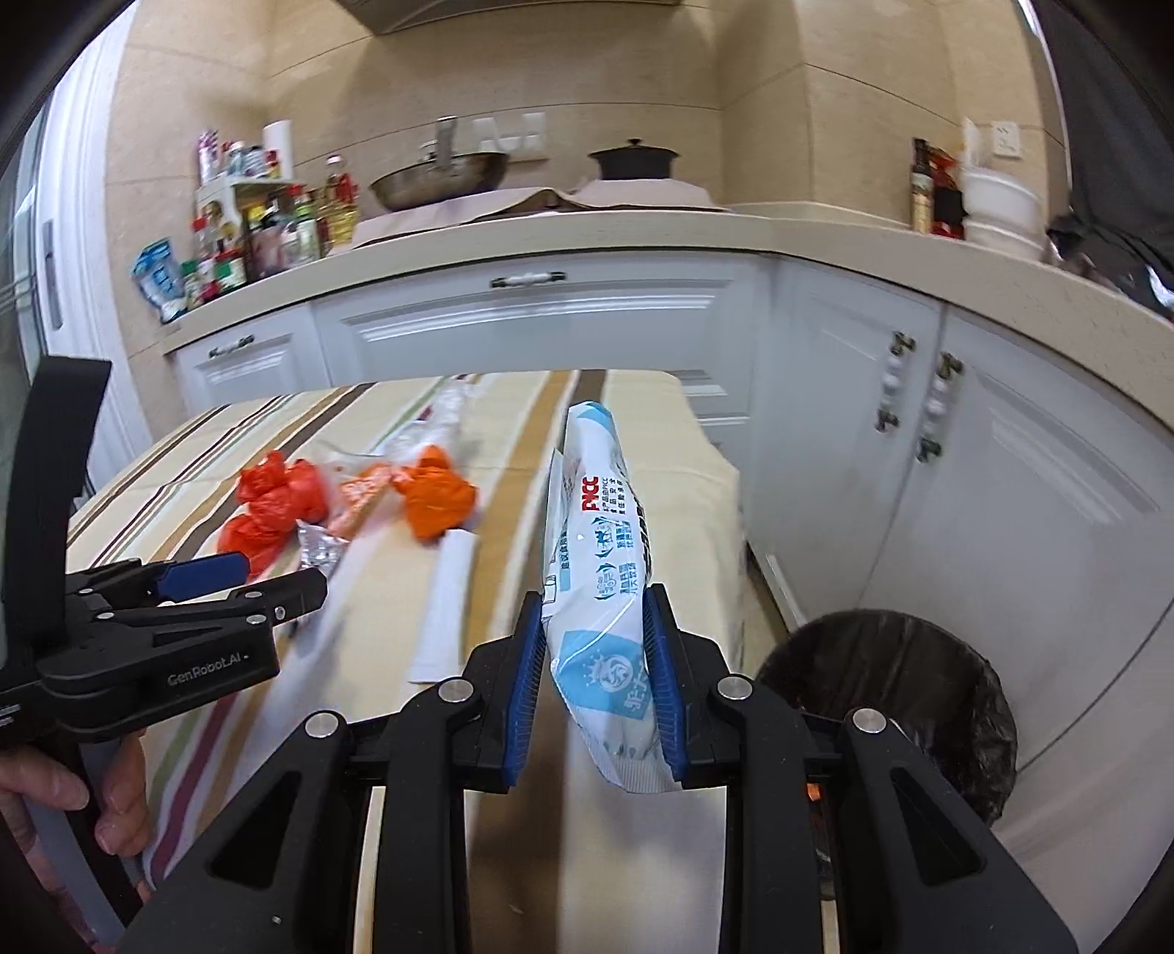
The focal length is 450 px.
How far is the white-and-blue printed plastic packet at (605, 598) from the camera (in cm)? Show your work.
Real span ~ 2.5 cm
Edge pixels: (543, 607), (642, 594)
Span in the image = sqrt((642 - 543)**2 + (607 - 594)**2) = 100 px
Distance = focal length * real span / span in the image = 450 * 2.5 / 100 = 11.2 cm
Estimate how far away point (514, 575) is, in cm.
21.3
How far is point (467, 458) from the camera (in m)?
0.317
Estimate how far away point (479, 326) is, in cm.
68.0
